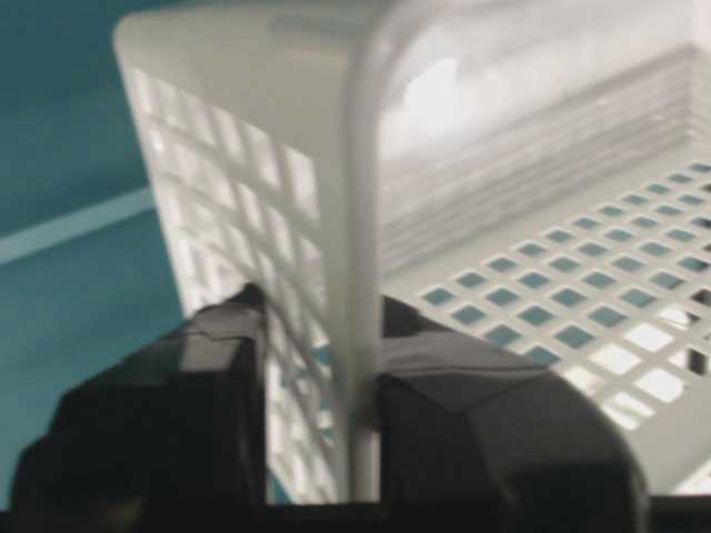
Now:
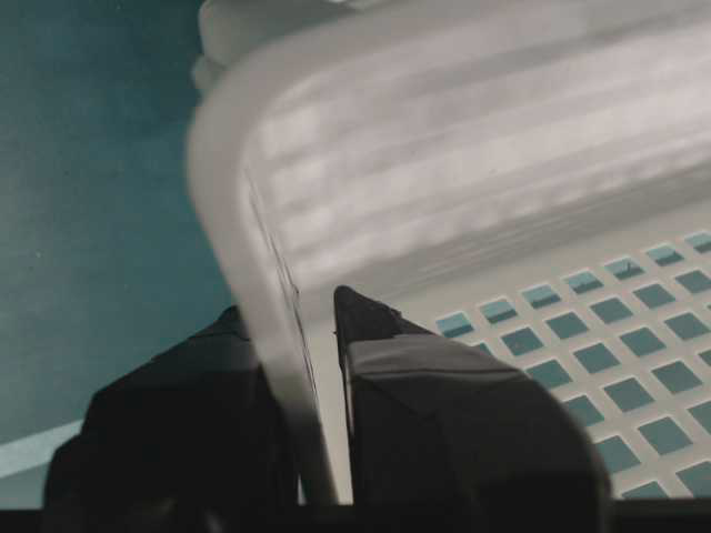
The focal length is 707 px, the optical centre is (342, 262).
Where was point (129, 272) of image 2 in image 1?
out of view
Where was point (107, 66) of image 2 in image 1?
out of view
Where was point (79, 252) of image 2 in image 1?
out of view
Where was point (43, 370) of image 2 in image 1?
out of view
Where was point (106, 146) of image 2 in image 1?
out of view
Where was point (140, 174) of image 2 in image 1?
out of view
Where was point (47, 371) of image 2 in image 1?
out of view
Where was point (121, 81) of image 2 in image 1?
out of view
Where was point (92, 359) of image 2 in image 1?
out of view
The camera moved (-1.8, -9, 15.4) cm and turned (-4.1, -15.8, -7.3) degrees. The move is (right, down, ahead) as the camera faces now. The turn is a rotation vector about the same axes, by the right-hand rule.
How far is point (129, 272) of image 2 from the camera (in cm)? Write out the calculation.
Same point in image 1: out of view, so can't triangulate
Depth by eye ≈ 21.6 cm
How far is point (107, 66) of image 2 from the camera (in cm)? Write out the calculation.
Same point in image 1: out of view, so can't triangulate
Depth by eye ≈ 19.1 cm
